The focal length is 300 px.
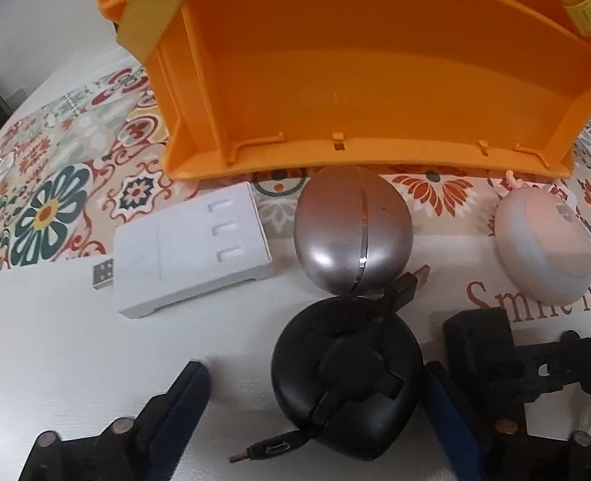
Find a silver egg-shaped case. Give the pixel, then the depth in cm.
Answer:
(352, 236), 11.5 cm

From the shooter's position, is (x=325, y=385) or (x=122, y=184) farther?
(x=122, y=184)

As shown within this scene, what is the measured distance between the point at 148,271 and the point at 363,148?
0.126 metres

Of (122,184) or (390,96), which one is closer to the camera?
(390,96)

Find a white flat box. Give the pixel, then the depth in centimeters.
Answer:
[193, 253], 12.8 centimeters

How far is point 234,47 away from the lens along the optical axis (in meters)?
0.109

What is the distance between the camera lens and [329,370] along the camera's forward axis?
0.297 ft

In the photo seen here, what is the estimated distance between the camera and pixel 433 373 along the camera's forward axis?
3.54 inches

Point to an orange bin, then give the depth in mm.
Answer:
(366,64), 121 mm

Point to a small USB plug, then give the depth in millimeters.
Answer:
(103, 275), 126 millimeters

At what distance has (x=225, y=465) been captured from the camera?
3.66 inches

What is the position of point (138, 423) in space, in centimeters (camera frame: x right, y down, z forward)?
(-4.7, 5.1, 6.7)

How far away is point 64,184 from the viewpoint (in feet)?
0.623

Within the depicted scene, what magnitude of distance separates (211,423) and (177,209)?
0.328 feet

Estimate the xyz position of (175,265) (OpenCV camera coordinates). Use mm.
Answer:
(-53, 10, 126)

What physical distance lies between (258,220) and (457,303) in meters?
0.101

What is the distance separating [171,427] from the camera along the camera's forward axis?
7.3 centimetres

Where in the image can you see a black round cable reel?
[347, 393]

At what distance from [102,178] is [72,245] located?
5.6cm

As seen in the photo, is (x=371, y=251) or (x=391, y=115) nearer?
(x=371, y=251)

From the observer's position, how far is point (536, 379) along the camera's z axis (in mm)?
66

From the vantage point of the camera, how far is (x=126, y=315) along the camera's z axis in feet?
0.396
